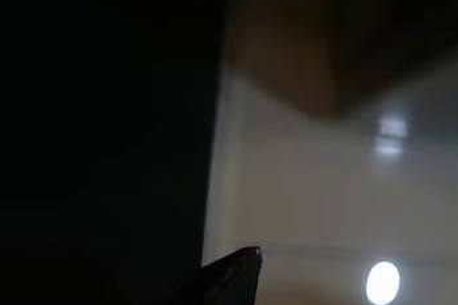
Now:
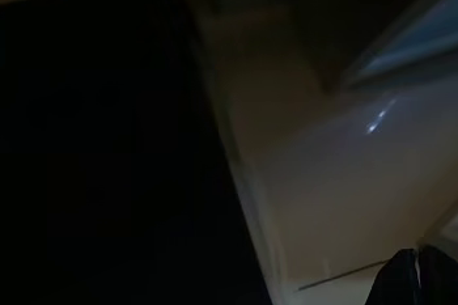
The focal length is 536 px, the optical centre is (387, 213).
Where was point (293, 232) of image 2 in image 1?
[265, 169]
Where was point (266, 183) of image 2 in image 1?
[258, 115]
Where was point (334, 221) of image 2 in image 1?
[305, 176]
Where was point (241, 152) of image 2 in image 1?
[247, 78]
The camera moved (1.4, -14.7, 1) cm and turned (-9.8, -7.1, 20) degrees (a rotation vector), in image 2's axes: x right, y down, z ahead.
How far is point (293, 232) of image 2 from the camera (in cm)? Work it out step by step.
In image 1: (265, 169)
Lens distortion: small
With the camera's turn undone = (265, 169) rotated by (9.8, 7.1, -20) degrees = (307, 112)
Parallax in y = 112 − 232 = -120 px
Pixels from centre = 112 − 213 = -101 px
Depth = (focal length × move down − pixels from centre × move ahead) / parallax = (536 × (-14.7) − (-101) × 1) / (-120) = (-7879.2 − (-101)) / (-120) = -7778.2 / (-120) = 64.8 cm
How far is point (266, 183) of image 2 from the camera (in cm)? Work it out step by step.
In image 1: (258, 115)
Lens distortion: small
With the camera's turn undone = (258, 115) rotated by (9.8, 7.1, -20) degrees = (280, 62)
Parallax in y = 62 − 183 = -121 px
Pixels from centre = 62 − 213 = -151 px
Depth = (focal length × move down − pixels from centre × move ahead) / parallax = (536 × (-14.7) − (-151) × 1) / (-121) = (-7879.2 − (-151)) / (-121) = -7728.2 / (-121) = 63.9 cm
